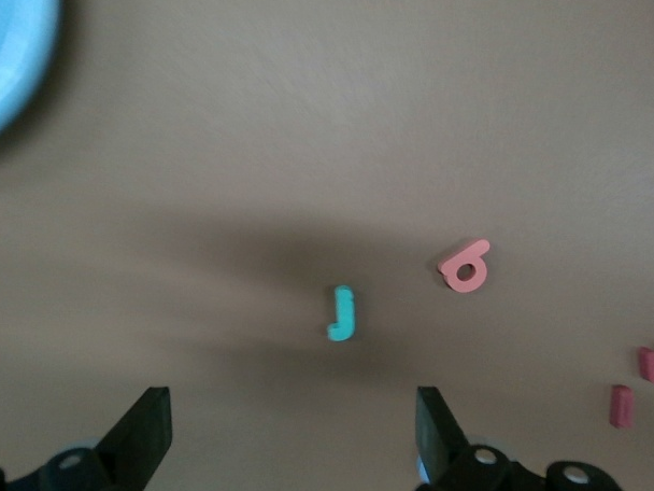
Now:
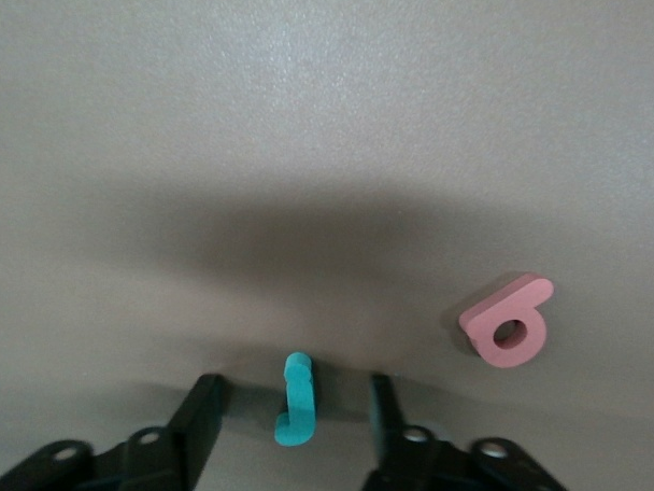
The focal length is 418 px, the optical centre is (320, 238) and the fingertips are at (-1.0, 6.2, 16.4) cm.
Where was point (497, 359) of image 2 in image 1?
[459, 287]
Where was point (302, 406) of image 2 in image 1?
[346, 315]
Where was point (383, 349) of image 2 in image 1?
[393, 283]
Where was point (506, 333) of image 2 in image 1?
[464, 271]
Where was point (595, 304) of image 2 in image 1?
[514, 254]
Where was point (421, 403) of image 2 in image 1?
[416, 315]
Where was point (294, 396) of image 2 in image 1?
[341, 310]
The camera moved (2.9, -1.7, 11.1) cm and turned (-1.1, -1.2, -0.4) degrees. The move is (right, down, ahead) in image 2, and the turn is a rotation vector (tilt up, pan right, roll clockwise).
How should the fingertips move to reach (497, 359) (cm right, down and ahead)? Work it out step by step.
In image 1: (459, 287)
Lens distortion: small
Corrected for the turn = (459, 287) rotated by (1.1, 1.2, 0.4) degrees = (468, 280)
Disparity in y = 280 − 359 = -79 px
Pixels from centre = 280 − 238 = 42 px
Depth = (focal length × move down − pixels from centre × move ahead) ÷ disparity = (418 × (-1.7) − 42 × 11.1) ÷ (-79) = (-710.6 − 466.2) ÷ (-79) = -1176.8 ÷ (-79) = 14.9 cm
Right of the camera = (x − centre x) × depth ÷ focal length = (497 − 320) × 14.9 ÷ 418 = 6.3 cm
Down from the camera = (y − centre y) × depth ÷ focal length = (359 − 238) × 14.9 ÷ 418 = 4.3 cm
From the fingertips = (right, down, depth) − fingertips = (6.3, 4.3, 14.9) − (-1.0, 6.2, 16.4) = (7.3, -1.9, -1.5) cm
Between the fingers? no
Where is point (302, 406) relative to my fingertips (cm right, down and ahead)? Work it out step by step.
In image 1: (346, 315)
Lens distortion: small
Corrected for the turn = (346, 315) rotated by (1.1, 1.2, 0.4) degrees = (354, 307)
Disparity in y = 307 − 406 = -99 px
Pixels from centre = 307 − 238 = 69 px
Depth = (focal length × move down − pixels from centre × move ahead) ÷ disparity = (418 × (-1.7) − 69 × 11.1) ÷ (-99) = (-710.6 − 765.9) ÷ (-99) = -1476.5 ÷ (-99) = 14.9 cm
Right of the camera = (x − centre x) × depth ÷ focal length = (302 − 320) × 14.9 ÷ 418 = -0.6 cm
Down from the camera = (y − centre y) × depth ÷ focal length = (406 − 238) × 14.9 ÷ 418 = 6.0 cm
From the fingertips = (right, down, depth) − fingertips = (-0.6, 6.0, 14.9) − (-1.0, 6.2, 16.4) = (0.4, -0.2, -1.5) cm
Between the fingers? yes
